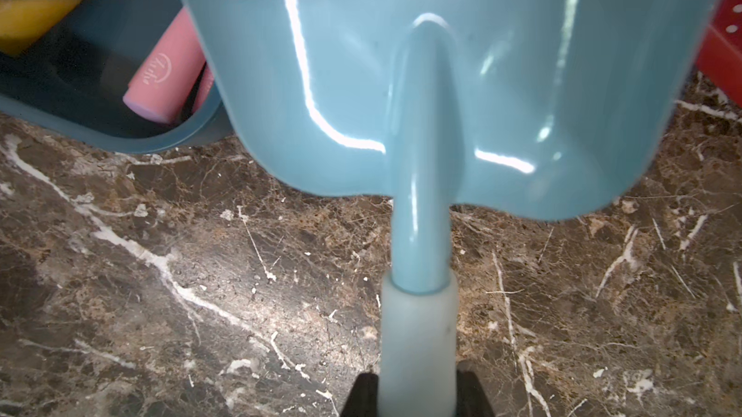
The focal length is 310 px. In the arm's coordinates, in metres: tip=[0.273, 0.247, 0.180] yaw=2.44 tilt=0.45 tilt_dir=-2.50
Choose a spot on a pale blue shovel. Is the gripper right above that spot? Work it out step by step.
Pale blue shovel: pixel (485, 82)
Where the gripper would land: (420, 389)
Gap right in the picture ≈ 0.009 m
Gap up in the picture ≈ 0.076 m
Picture right, in the arm's axes = (cos(yaw), sin(yaw)) = (cos(2.44), sin(2.44)) = (-0.764, 0.645)
Picture up, in the arm's axes = (-sin(yaw), cos(yaw)) = (-0.645, -0.764)
Move = gap right × picture right + gap up × picture up = 0.009 × (-0.764, 0.645) + 0.076 × (-0.645, -0.764) = (-0.056, -0.052) m
Target = tip + move = (0.273, 0.247) + (-0.056, -0.052) = (0.217, 0.195) m
Distance to move = √((-0.056)² + (-0.052)²) = 0.076 m
Lined up (within 0.02 m)? 0.076 ≥ 0.02, so no
